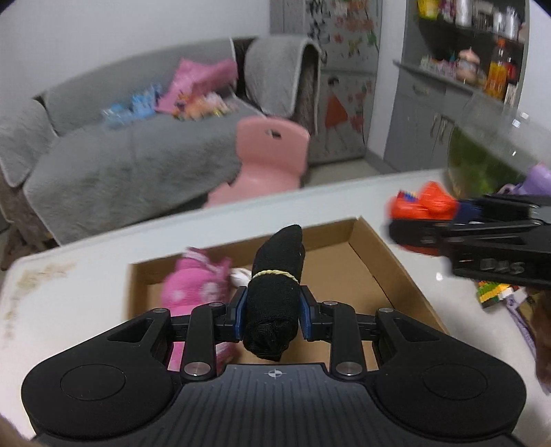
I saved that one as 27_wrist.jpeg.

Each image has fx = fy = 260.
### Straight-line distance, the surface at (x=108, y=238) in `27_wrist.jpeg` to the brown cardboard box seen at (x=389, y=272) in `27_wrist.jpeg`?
456 millimeters

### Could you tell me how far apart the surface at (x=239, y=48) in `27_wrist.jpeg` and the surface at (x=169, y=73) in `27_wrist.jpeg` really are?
422 millimeters

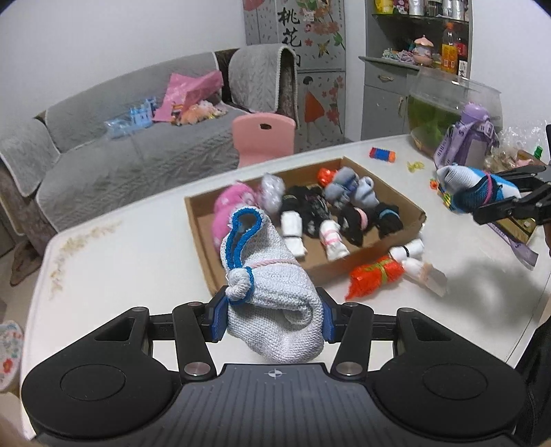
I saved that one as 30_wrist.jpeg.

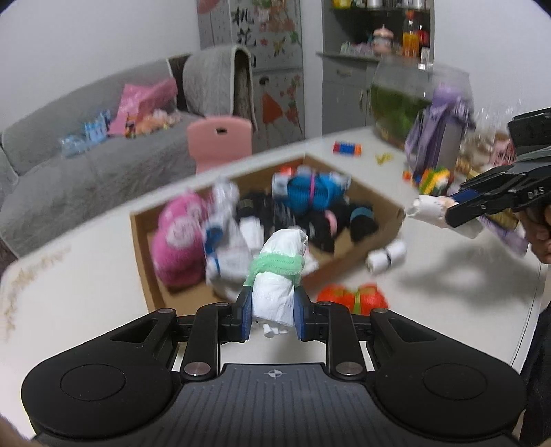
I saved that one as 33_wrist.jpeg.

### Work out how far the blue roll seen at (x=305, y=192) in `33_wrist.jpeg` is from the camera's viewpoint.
317 millimeters

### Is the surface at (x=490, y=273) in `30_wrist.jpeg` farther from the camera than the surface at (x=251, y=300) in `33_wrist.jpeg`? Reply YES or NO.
YES

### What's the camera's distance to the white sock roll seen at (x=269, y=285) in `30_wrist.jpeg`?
125 millimeters

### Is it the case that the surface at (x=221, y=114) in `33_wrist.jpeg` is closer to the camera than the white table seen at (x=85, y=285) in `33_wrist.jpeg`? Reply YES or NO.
NO

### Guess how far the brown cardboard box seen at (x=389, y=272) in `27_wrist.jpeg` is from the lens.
305 millimeters

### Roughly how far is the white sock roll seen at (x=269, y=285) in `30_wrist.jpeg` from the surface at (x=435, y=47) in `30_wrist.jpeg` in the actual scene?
1533 millimeters

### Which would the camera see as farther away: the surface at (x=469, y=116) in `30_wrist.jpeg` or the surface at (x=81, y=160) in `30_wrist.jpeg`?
the surface at (x=81, y=160) in `30_wrist.jpeg`

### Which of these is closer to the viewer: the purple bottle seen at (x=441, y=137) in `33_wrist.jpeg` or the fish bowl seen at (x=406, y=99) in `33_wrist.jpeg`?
the purple bottle

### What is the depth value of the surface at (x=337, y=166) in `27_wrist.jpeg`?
1507 millimeters

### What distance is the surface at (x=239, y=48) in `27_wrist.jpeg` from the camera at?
1181 millimeters

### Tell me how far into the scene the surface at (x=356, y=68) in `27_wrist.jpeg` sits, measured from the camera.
1133 millimeters

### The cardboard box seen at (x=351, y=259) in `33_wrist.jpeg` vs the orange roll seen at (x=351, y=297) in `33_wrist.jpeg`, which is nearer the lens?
the orange roll

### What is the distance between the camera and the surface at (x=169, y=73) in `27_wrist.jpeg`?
1120 millimeters

